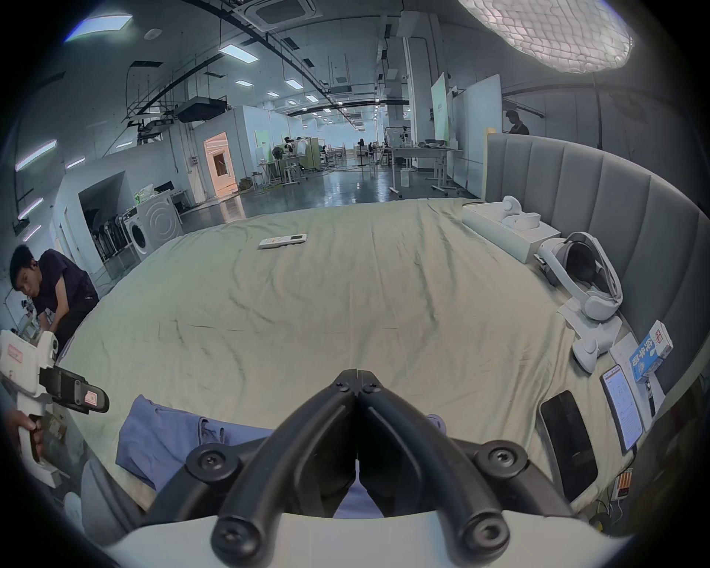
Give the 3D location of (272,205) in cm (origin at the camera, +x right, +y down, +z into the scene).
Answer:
(-155.2, -147.7, 360.1)

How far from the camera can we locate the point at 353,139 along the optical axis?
5.677 m

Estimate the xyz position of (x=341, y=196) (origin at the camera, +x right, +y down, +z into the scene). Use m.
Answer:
(-0.222, -1.492, 3.402)

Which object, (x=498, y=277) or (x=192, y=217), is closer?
(x=498, y=277)

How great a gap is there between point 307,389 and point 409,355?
5.97 inches

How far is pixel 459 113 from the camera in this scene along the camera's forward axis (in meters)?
2.584

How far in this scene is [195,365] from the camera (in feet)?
0.929

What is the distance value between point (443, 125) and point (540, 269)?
391.0 cm

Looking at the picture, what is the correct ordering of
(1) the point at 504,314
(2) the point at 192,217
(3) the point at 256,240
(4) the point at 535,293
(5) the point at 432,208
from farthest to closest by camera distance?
(2) the point at 192,217 → (5) the point at 432,208 → (3) the point at 256,240 → (4) the point at 535,293 → (1) the point at 504,314

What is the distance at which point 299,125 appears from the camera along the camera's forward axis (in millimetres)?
5478

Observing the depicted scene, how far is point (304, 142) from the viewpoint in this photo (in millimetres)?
5495

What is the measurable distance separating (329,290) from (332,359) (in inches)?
6.56

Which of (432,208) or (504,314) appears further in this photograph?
(432,208)

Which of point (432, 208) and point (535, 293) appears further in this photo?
point (432, 208)

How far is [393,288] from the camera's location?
1.352ft

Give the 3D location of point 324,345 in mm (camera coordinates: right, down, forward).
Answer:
(-46, 95, 315)

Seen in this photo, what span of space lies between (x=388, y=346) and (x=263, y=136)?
25.692ft

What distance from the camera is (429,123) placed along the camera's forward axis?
4.257m

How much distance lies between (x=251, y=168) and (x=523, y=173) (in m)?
7.233

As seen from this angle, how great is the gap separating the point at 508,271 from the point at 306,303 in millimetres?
464

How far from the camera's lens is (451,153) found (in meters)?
3.341

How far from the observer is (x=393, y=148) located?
8.546 ft

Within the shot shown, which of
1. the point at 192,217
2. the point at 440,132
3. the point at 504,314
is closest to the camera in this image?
the point at 504,314
